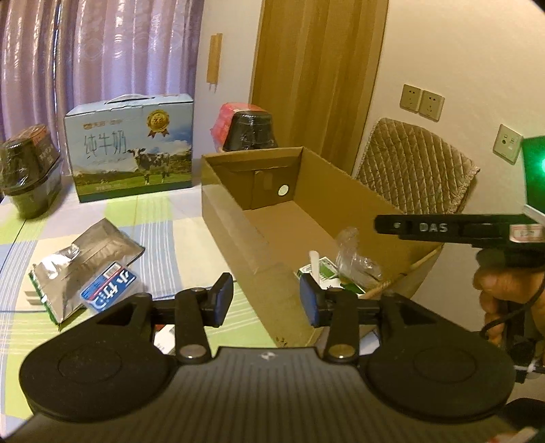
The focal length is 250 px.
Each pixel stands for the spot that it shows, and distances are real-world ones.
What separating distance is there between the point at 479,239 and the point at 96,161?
0.591m

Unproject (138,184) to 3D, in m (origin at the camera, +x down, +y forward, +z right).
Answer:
(-0.070, 0.502, -0.283)

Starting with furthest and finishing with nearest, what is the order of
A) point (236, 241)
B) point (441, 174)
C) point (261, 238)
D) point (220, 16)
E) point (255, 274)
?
point (220, 16)
point (441, 174)
point (236, 241)
point (255, 274)
point (261, 238)

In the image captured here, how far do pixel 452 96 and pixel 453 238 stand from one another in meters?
0.730

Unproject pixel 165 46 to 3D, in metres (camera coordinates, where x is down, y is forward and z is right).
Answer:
(-0.910, 1.054, -0.546)

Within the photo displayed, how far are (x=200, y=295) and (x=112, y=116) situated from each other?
462 millimetres

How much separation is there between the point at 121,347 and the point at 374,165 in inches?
36.63

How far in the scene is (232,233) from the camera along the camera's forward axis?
330 mm

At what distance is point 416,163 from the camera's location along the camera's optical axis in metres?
0.701

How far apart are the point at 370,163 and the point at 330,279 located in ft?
2.152

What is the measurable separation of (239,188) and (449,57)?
776mm

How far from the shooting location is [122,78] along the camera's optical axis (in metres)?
1.063

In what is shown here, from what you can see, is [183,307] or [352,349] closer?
[352,349]

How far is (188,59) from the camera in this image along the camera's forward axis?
1.163 m

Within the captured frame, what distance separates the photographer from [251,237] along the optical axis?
275 millimetres

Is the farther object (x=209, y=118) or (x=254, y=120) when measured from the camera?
(x=209, y=118)

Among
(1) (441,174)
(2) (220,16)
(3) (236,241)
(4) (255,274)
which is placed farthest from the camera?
(2) (220,16)

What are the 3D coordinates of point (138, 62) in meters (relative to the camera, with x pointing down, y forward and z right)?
(-0.828, 1.049, -0.692)

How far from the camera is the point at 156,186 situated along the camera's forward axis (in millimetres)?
525

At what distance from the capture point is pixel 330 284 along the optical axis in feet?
1.114

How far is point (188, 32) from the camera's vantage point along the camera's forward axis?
1067 mm

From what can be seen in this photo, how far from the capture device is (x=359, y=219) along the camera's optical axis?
406mm

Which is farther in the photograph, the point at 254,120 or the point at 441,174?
the point at 441,174
